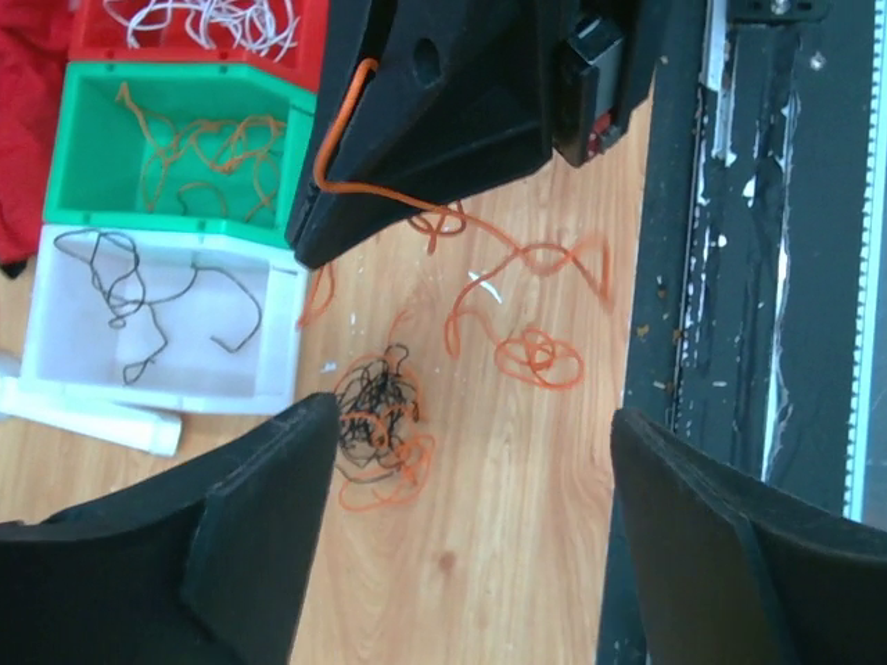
From the gripper's fingertips, is the green bin near (176, 83) farther than 20 cm away in a straight line? Yes
Does the red bin near (154, 53) lie to the left of the claw here? Yes
